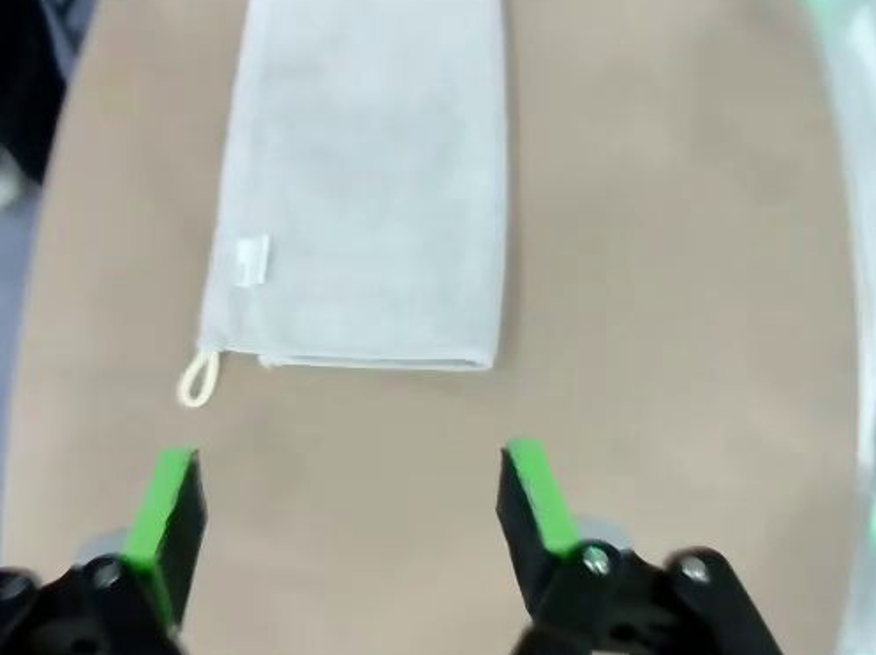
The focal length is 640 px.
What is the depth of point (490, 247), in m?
0.388
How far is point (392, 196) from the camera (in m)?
0.404
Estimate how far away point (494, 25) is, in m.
0.418
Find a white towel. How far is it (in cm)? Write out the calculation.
Location: (358, 252)
Edges: (226, 147), (505, 153)
Apparent span = √((505 − 226)² + (153 − 147)²) = 279 px
Real span ≈ 18.5 cm
Distance = focal length × real span ÷ apparent span = 640 × 18.5 ÷ 279 = 42.4 cm
